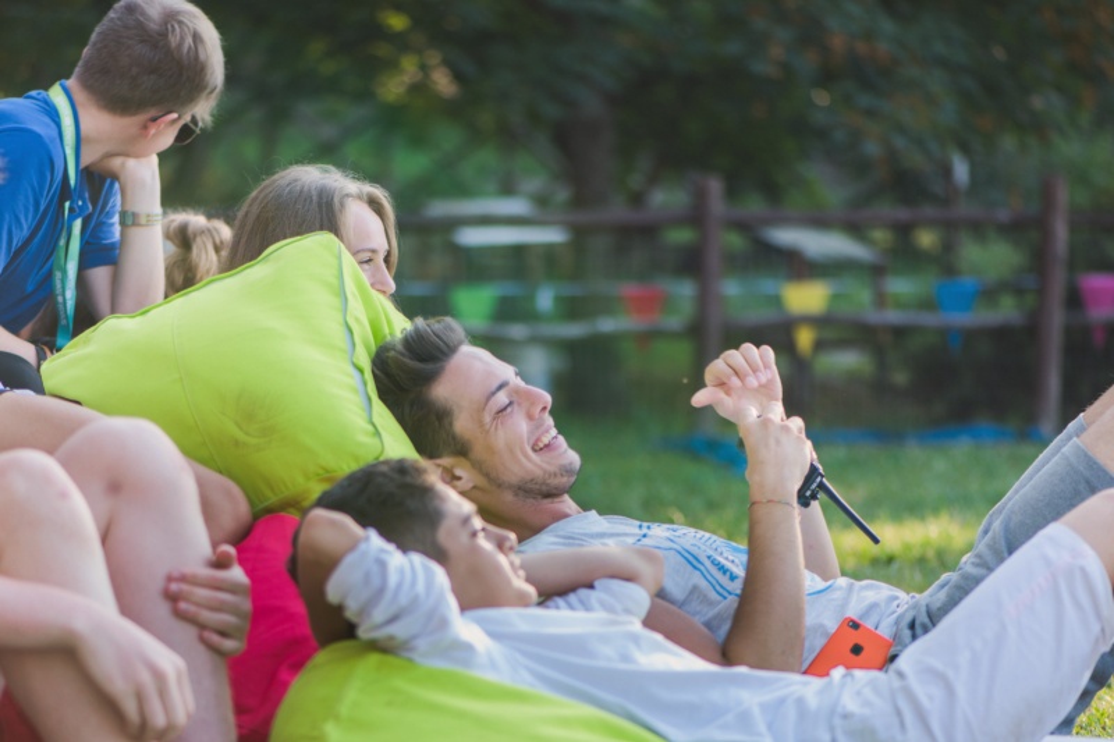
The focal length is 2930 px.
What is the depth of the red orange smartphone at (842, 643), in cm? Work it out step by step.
Edge pixels: (809, 662), (888, 662)
True size across the line of sight ≈ 13.8 cm
Apparent size = 888 - 809 = 79 px
Distance = focal length × true size / apparent size = 2930 × 13.8 / 79 = 511.8 cm
